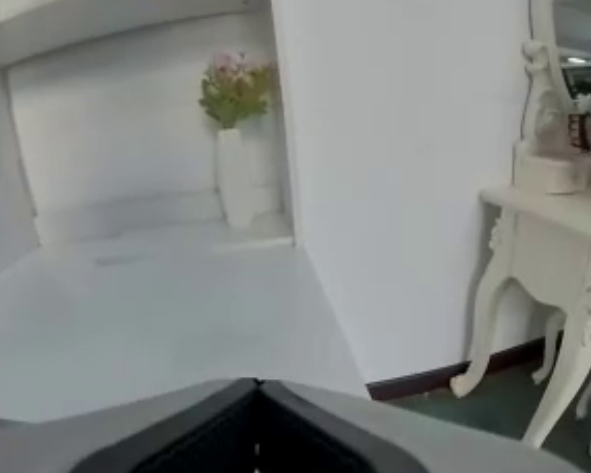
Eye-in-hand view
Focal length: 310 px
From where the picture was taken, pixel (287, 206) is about 0.654 meters away.
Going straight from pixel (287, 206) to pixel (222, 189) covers 0.143 meters.
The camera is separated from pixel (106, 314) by 0.396 meters.
